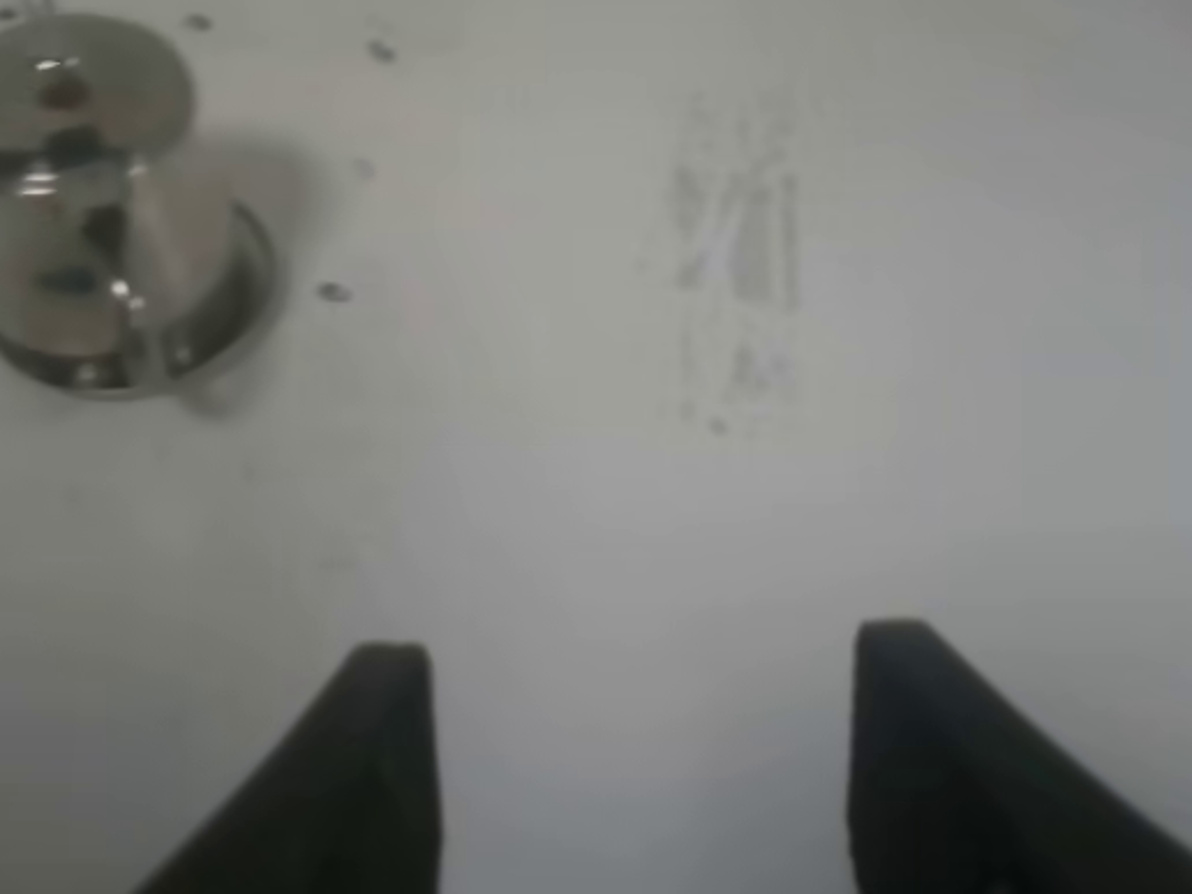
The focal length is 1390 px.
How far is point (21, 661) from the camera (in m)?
0.394
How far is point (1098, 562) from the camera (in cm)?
41.8
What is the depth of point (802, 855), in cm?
36.0
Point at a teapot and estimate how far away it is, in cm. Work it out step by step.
Position in the image: (82, 202)
Edge pixels: (4, 28), (174, 382)
Apparent size = √((174 − 4)² + (382 − 28)²) = 393 px
Physical size ≈ 11.8 cm
Distance from the camera = focal length × physical size ÷ apparent size = 1390 × 11.8 ÷ 393 = 41.7 cm
